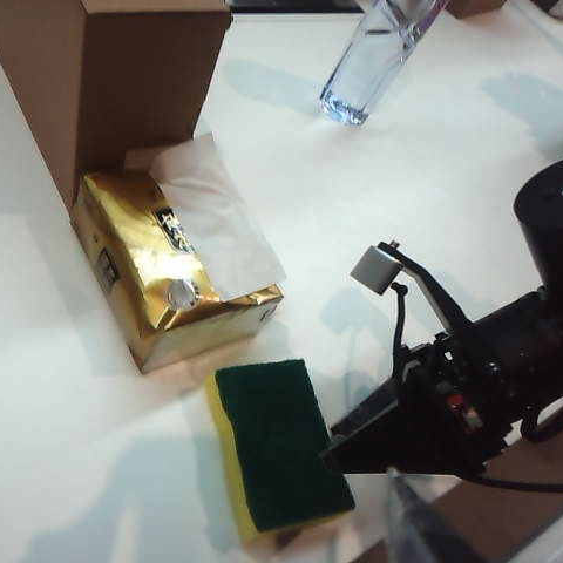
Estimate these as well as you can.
**Along the gripper's pointing direction, would the tissue pack at (x=170, y=316) lie beyond a 40 cm advance? Reply YES or NO.**
NO

**Am I to the right of the tissue pack at (x=170, y=316), meaning I should slide left? Reply YES or NO.**
YES

**Is the cardboard box at (x=108, y=75) right of the gripper or left of it?**
left

**Identify whether the sponge at (x=262, y=404) is left or right of the gripper in the image.**
right

